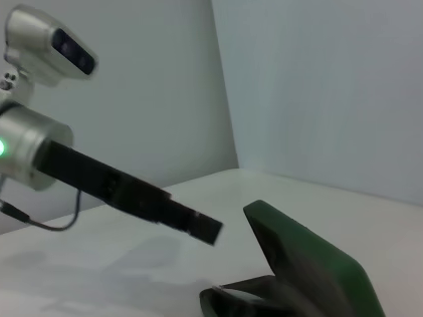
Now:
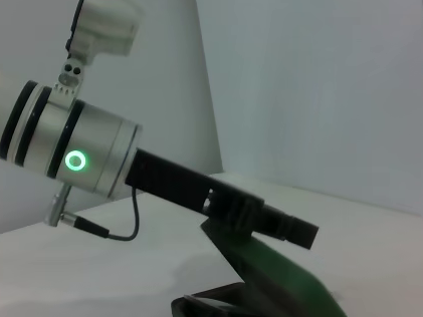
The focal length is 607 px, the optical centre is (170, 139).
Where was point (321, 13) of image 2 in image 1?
[336, 6]
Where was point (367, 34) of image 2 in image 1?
[384, 26]
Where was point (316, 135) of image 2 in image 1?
[333, 130]
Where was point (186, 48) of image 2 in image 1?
[199, 45]
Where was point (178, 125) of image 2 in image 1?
[192, 122]
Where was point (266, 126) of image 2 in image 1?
[282, 122]
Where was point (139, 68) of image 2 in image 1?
[153, 65]
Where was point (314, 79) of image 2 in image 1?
[331, 73]
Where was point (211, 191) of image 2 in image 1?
moved
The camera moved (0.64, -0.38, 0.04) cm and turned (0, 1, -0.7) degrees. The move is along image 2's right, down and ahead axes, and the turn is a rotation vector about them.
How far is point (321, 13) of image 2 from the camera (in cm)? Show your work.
Match in image 1: (336, 6)
Lens distortion: small
Without the rotation = (336, 6) rotated by (0, -1, 0.7) degrees = (326, 9)
Shift in x = 326 - 321 = 5 px, too small to triangulate
Estimated depth ≈ 62.7 cm
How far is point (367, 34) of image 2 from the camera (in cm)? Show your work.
Match in image 1: (384, 26)
Lens distortion: small
Without the rotation = (384, 26) rotated by (0, -1, 0.7) degrees = (374, 29)
Shift in x = 374 - 367 = 7 px, too small to triangulate
Estimated depth ≈ 58.2 cm
